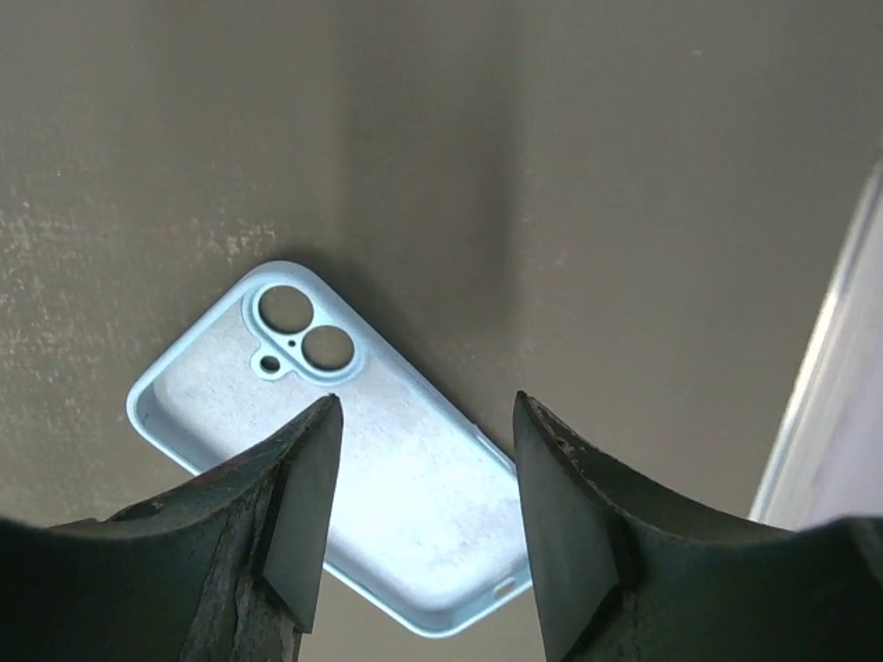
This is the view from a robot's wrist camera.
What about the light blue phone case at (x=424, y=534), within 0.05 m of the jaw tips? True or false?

False

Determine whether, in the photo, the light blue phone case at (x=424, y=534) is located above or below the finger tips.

Below

